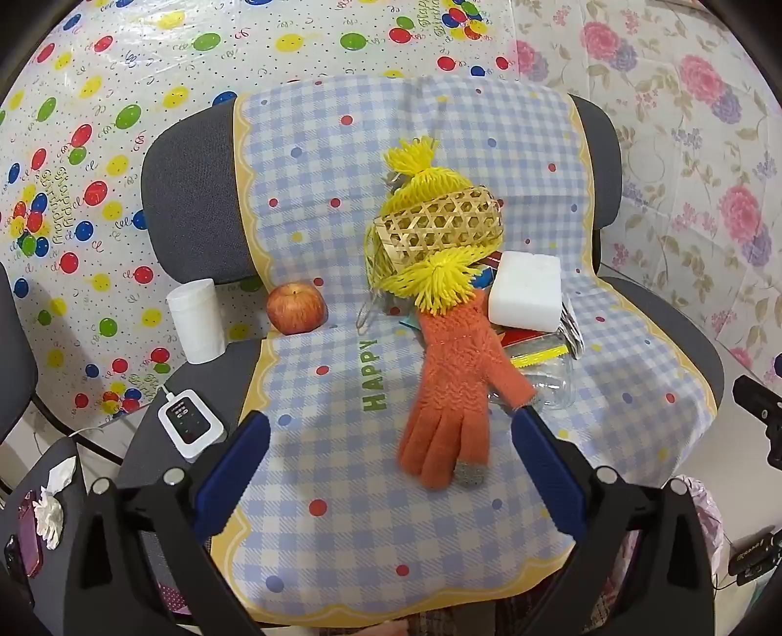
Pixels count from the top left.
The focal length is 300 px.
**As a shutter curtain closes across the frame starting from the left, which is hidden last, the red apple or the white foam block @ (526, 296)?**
the white foam block

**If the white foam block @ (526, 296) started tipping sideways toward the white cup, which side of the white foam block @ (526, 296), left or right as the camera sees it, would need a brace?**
left

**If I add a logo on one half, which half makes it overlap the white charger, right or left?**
left

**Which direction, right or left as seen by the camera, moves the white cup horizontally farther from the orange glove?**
left

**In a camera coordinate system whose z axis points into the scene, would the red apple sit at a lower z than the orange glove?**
no

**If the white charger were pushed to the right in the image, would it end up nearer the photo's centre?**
yes

